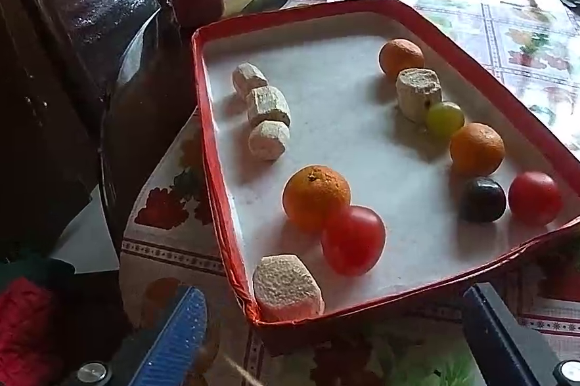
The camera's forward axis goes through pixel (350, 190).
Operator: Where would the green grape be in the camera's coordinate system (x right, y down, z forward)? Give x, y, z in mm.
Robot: (75, -41, 258)
